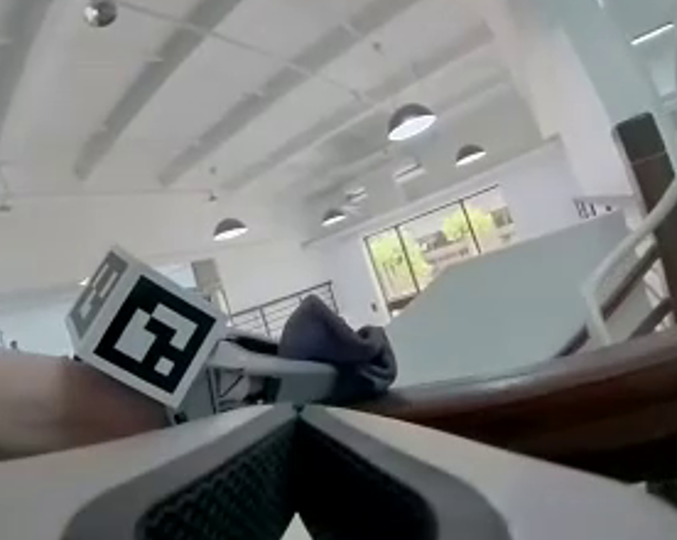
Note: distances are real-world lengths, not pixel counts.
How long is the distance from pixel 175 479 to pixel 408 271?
20.484 feet

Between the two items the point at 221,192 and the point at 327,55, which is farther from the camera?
the point at 221,192

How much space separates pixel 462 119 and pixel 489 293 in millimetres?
5183

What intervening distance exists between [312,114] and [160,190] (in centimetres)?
265.4

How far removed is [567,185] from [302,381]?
6740 millimetres

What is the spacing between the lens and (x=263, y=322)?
5.994 meters

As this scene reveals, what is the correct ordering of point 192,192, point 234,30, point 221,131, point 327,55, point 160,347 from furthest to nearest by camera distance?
point 192,192 → point 221,131 → point 327,55 → point 234,30 → point 160,347

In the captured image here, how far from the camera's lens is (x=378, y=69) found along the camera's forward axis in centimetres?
437.0

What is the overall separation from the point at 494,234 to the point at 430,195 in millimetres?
1243

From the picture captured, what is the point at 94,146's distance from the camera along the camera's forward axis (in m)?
3.980

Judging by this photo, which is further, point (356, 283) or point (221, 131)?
point (356, 283)

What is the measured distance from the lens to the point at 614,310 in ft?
4.406

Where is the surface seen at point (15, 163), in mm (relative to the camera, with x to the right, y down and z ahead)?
(-3904, -1222, 3454)

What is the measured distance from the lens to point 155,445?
82mm

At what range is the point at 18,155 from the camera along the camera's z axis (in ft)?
10.973

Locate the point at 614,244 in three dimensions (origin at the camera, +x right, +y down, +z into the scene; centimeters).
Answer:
(113.0, -8.3, 135.0)

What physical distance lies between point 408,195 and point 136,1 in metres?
4.803

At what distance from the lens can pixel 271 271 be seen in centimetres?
612.2

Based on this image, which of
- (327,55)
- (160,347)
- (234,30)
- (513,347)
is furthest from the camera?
(327,55)

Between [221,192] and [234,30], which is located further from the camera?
[221,192]

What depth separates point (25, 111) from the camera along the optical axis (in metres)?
2.752

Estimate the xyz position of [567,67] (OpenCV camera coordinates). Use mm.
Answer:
(1682, -1408, 2240)

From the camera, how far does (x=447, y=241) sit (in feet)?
20.124
